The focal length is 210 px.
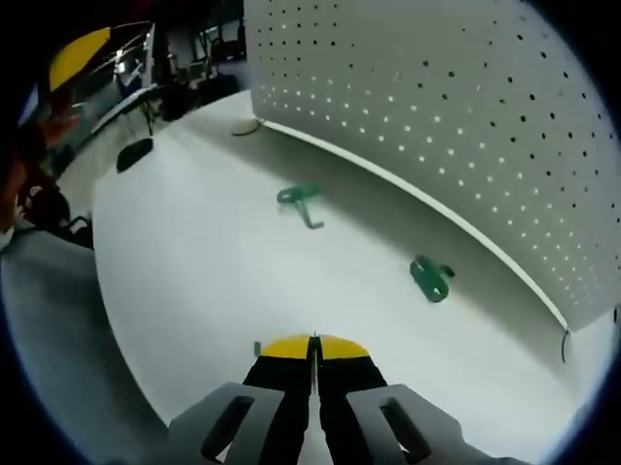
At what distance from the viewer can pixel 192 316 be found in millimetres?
143

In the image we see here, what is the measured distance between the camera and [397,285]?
0.165m

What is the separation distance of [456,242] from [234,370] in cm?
24.9

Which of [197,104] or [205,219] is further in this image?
[197,104]

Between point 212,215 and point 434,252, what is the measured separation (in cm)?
23.5

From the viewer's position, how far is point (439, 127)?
0.152 meters

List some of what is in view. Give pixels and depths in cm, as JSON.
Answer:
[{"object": "table", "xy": [194, 262], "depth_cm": 17.1}]

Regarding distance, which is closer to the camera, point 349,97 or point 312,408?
point 312,408

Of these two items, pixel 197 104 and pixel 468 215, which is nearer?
pixel 468 215

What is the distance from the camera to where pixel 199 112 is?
1.291 ft

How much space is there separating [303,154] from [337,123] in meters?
0.064

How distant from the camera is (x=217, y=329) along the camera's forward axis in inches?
5.48

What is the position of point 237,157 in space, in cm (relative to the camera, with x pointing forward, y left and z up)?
(26.1, 10.9, 11.8)

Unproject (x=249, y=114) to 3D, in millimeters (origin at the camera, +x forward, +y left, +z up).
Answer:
(352, 132, 258)

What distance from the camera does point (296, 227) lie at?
196mm

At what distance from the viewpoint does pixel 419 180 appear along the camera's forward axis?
0.211 metres

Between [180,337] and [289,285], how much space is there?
4.21 inches

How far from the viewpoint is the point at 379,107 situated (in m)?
0.180
